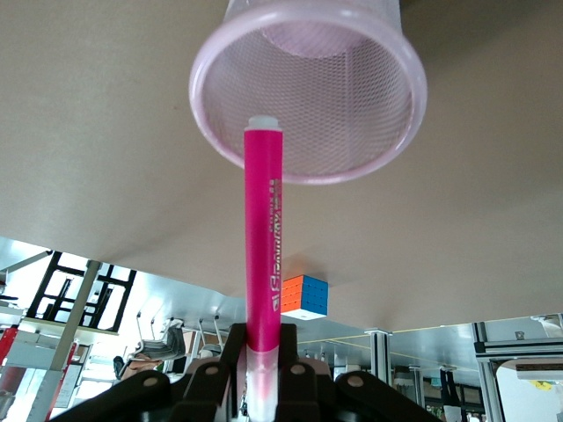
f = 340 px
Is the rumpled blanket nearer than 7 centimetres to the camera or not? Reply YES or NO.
no rumpled blanket visible
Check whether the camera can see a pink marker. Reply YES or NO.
YES
